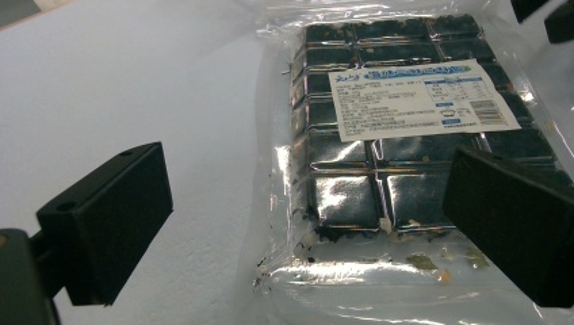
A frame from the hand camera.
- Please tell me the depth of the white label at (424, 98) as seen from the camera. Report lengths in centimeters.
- ~16.5 centimeters
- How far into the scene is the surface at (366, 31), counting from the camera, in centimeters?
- ~20.7 centimeters
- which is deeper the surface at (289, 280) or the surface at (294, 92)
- the surface at (294, 92)
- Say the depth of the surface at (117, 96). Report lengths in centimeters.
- ~22.0 centimeters
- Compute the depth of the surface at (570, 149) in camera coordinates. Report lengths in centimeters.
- ~16.5 centimeters
